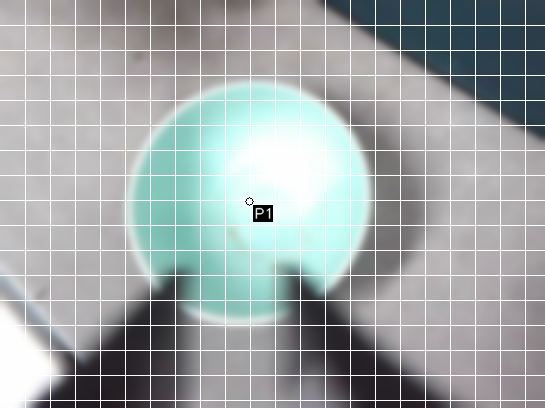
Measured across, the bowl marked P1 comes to 12.3 cm.
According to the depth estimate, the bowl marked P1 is 35.1 cm from the camera.
